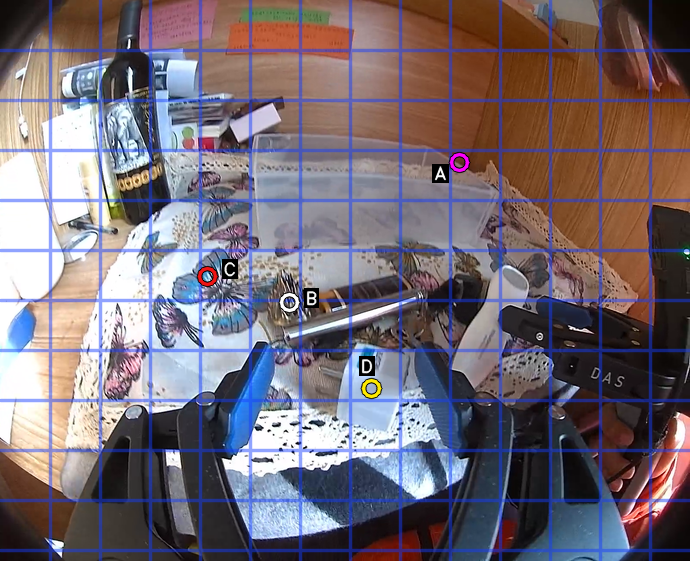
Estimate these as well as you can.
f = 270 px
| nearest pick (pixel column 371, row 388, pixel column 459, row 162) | Pixel column 371, row 388 |
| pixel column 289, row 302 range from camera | 16.1 cm |
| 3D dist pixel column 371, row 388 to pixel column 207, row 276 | 15.5 cm |
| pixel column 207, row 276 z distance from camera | 19.2 cm |
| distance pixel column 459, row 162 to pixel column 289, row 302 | 54.6 cm |
